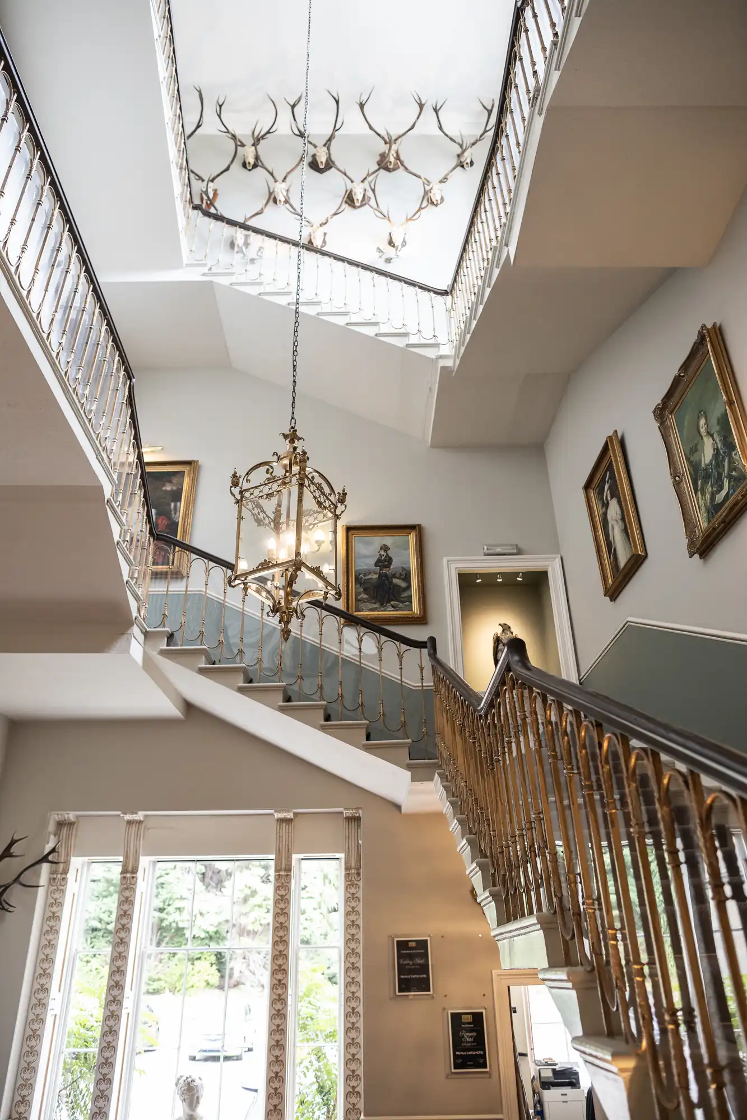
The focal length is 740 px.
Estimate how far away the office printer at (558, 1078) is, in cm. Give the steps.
Opposite edges: (537, 1077), (579, 1075)
True span ~ 36.4 cm
Span in the image = sqrt((579 - 537)**2 + (1077 - 1075)**2) = 42 px
Depth = focal length * true span / span in the image = 740 * 36.4 / 42 = 641.3 cm
